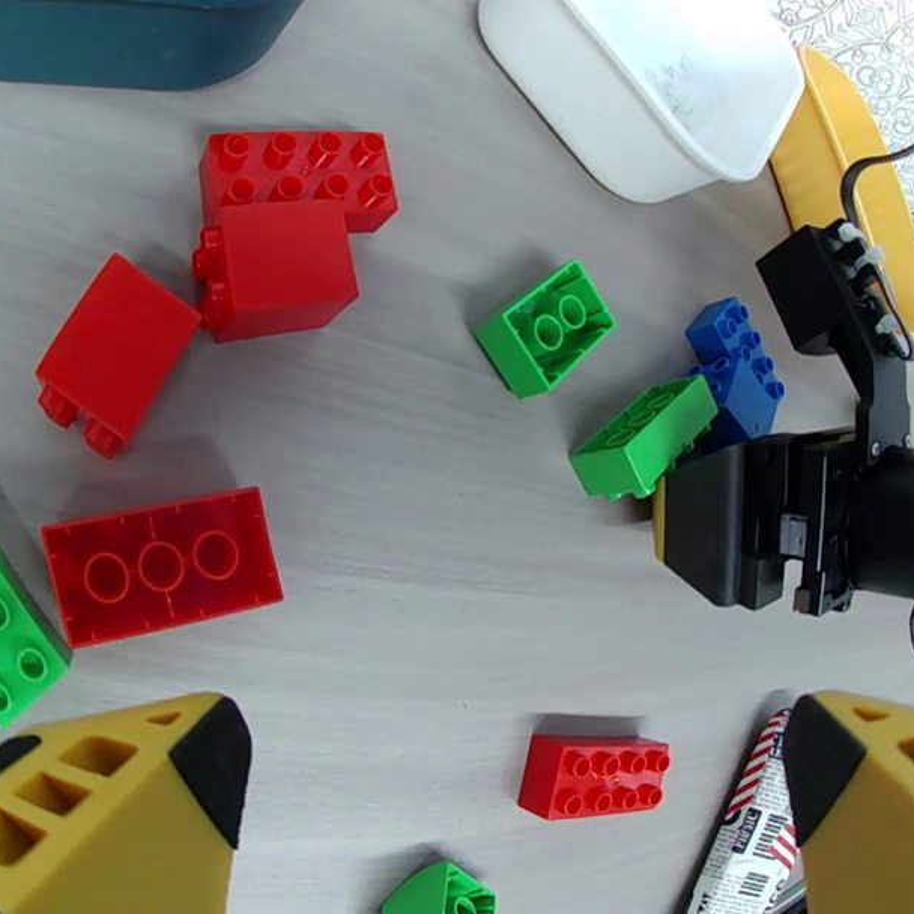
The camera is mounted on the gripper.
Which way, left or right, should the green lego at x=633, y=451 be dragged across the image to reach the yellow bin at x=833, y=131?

right

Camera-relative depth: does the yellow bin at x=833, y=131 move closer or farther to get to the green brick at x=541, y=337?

closer

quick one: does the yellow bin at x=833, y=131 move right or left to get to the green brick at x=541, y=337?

left

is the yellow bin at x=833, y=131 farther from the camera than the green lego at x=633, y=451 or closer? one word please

farther

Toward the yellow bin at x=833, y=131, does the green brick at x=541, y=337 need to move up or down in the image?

up

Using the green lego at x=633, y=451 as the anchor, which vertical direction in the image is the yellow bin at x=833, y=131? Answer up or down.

up

